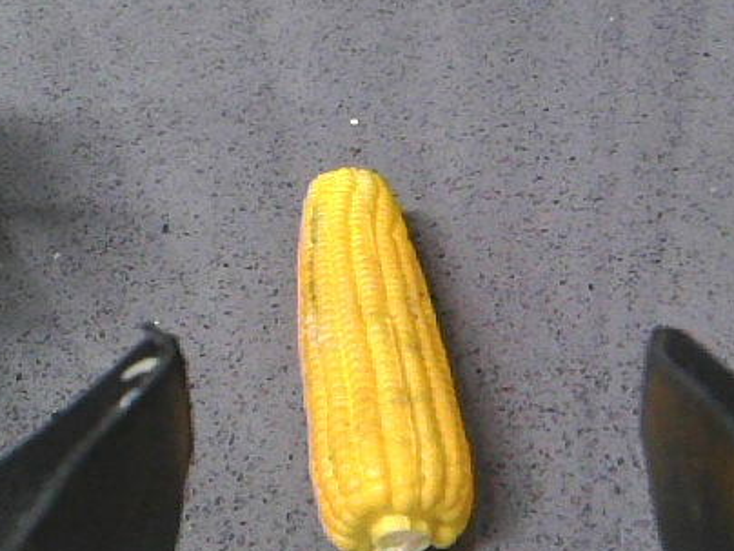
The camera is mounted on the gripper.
Operator: vertical distance from gripper axis to the corn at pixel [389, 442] (tool frame)? Answer in cm. Digits only. Positive means up.
Robot: -10.3
Operator: If we only count the gripper's forward direction, how far is the corn from the fingertips? Answer in cm. Digits only.
Robot: 11.9
Operator: Which way, and how far, should the hand shift sideways to be centered on the corn? Answer in cm. Digits only. Use signs: + is right.
Robot: -0.6
